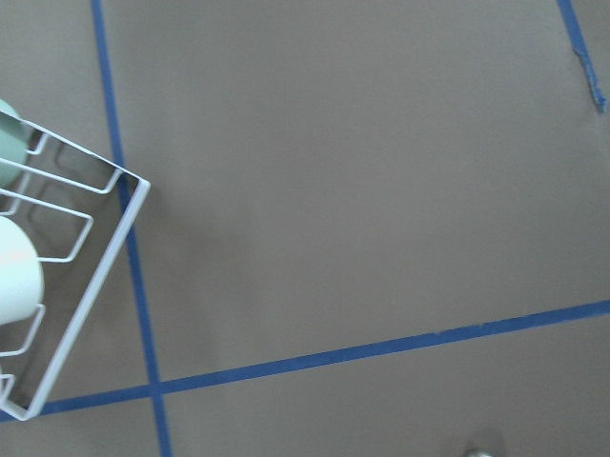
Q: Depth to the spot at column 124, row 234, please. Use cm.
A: Approx. 35.4cm.
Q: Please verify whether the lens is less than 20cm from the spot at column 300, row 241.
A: No.
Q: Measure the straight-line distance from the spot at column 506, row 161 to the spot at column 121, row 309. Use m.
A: Approx. 0.316m.
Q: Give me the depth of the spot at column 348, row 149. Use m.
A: Approx. 0.343m.
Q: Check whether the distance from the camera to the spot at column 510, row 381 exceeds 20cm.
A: Yes.
